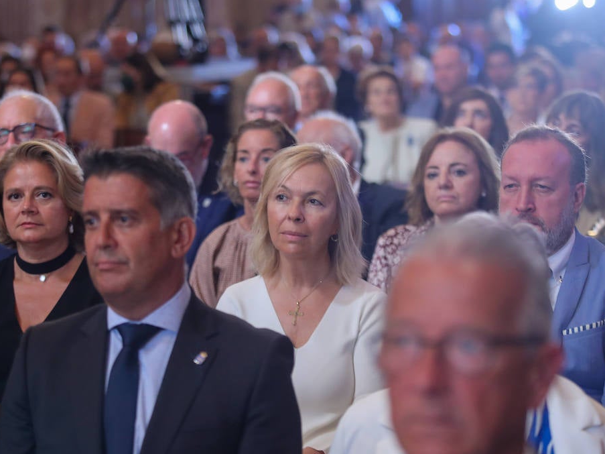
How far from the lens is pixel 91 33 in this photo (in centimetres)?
2889

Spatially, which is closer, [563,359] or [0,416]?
[563,359]

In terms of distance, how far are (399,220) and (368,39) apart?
668 inches

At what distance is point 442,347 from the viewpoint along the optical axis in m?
3.30

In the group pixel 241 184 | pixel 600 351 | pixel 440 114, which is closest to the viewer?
pixel 600 351

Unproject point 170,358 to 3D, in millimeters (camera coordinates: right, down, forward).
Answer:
(-302, 301, 5222)

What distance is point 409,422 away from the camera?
3308 mm

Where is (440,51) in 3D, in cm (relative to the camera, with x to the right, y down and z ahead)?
(103, -131, 1710)

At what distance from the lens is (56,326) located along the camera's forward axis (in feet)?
18.0

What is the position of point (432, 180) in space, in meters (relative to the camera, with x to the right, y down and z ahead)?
(0.53, -0.19, 9.37)

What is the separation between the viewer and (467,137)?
9383 mm

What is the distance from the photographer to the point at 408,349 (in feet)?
10.9

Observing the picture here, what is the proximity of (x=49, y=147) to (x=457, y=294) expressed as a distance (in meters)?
4.86

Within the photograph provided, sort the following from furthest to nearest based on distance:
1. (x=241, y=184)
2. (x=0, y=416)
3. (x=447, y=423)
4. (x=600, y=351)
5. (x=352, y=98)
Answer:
(x=352, y=98) > (x=241, y=184) > (x=600, y=351) > (x=0, y=416) > (x=447, y=423)

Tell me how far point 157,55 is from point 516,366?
832 inches

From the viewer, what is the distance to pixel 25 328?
763 centimetres

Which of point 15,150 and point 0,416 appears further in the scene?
point 15,150

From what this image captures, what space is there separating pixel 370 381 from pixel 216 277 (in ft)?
8.45

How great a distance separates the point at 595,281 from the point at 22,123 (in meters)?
4.10

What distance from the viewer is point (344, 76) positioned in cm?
2099

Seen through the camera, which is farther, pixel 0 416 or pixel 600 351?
pixel 600 351

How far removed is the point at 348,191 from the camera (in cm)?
787

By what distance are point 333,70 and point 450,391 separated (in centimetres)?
1859
